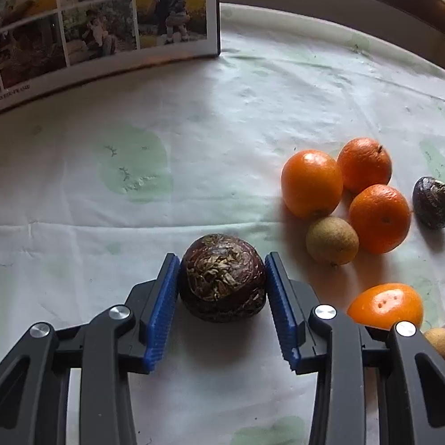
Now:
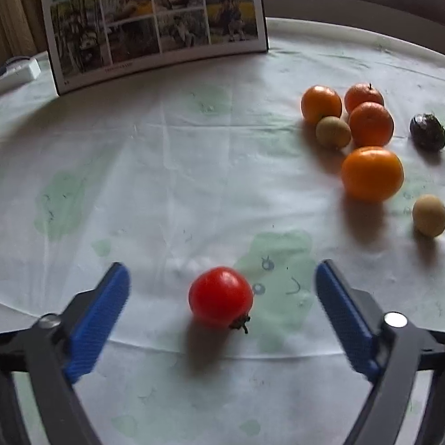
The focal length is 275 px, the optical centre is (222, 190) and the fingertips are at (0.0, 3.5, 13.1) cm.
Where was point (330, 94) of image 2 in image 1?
[324, 169]
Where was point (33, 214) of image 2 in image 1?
out of view
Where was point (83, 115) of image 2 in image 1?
out of view
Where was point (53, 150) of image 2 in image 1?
out of view
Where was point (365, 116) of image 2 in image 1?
[380, 217]
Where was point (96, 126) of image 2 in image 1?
out of view
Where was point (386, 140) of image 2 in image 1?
[398, 244]
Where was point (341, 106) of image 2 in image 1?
[338, 188]
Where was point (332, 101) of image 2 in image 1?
[330, 185]
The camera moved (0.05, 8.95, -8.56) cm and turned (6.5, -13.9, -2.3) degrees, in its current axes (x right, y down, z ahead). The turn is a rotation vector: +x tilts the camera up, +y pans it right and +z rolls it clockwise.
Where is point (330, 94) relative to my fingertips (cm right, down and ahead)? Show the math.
Match in image 1: (324, 169)
Lens distortion: too large to triangulate
Estimated depth ≈ 20.9 cm
Right of the camera ≈ 9.1 cm
Down from the camera ≈ -8.1 cm
Offset = (right, down, depth) - fingertips = (9.1, -8.1, 20.9) - (0.0, 3.5, 13.1) = (9.1, -11.6, 7.8) cm
Would closing now pinch that exact spot? no
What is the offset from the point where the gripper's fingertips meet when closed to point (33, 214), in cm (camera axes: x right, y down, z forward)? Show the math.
Match in image 1: out of view, so can't triangulate
Estimated depth ≈ 17.1 cm
Right of the camera ≈ -14.2 cm
Down from the camera ≈ 1.8 cm
Offset = (right, down, depth) - fingertips = (-14.2, 1.8, 17.1) - (0.0, 3.5, 13.1) = (-14.2, -1.7, 4.0) cm
Would closing now pinch that exact spot? no
